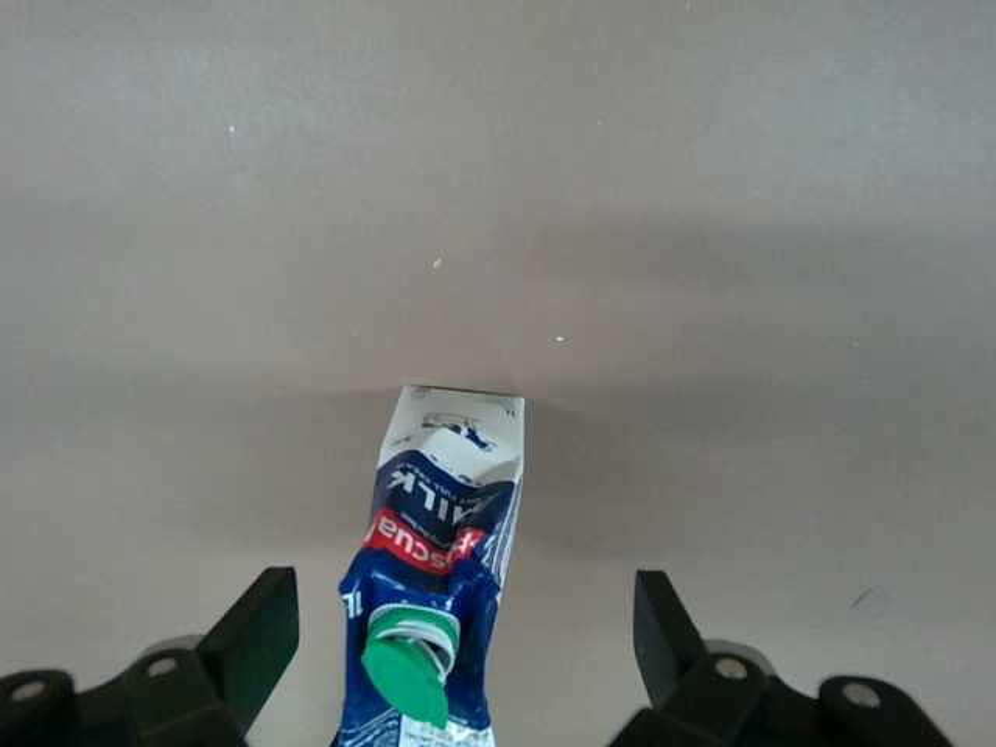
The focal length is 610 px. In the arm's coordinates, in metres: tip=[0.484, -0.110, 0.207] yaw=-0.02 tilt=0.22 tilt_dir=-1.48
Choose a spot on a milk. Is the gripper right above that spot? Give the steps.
Milk: pixel (442, 531)
Where the gripper would land: (476, 375)
Gap right in the picture ≈ -0.012 m
Gap up in the picture ≈ -0.019 m
Picture right, in the arm's axes = (cos(yaw), sin(yaw)) = (cos(-0.02), sin(-0.02)) = (1.000, -0.020)
Picture up, in the arm's axes = (-sin(yaw), cos(yaw)) = (0.020, 1.000)
Move = gap right · picture right + gap up · picture up = -0.012 · (1.000, -0.020) + (-0.019) · (0.020, 1.000) = (-0.012, -0.019) m
Target = tip + move = (0.484, -0.110) + (-0.012, -0.019) = (0.472, -0.129) m
Distance to move = √((-0.012)² + (-0.019)²) = 0.022 m
Lined up (within 0.02 m)? 0.022 ≥ 0.02, so no
